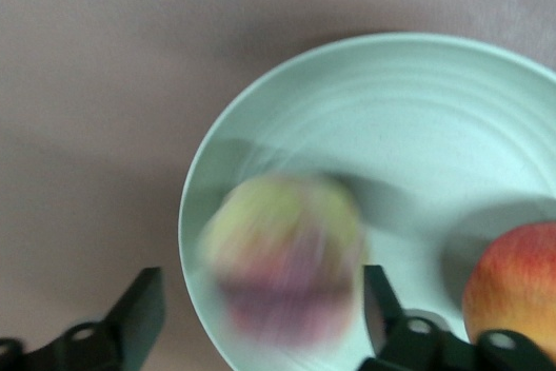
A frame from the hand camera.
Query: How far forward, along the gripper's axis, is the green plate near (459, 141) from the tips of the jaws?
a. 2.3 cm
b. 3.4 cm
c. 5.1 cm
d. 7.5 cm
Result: b.
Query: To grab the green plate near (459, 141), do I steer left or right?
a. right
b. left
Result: a.
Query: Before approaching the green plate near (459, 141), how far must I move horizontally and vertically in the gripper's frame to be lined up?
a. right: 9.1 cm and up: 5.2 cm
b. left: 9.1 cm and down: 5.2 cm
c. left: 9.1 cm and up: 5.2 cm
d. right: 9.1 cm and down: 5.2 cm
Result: a.
